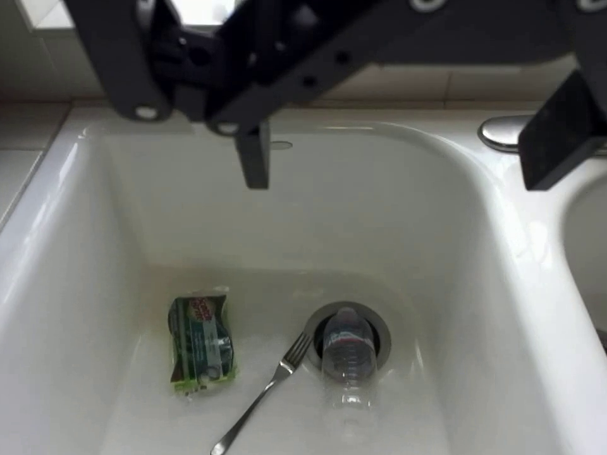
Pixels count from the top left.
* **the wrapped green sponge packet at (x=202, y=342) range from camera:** 0.394 m
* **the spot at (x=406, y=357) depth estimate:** 0.396 m
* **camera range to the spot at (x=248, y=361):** 0.395 m
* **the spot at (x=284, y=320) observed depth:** 0.421 m
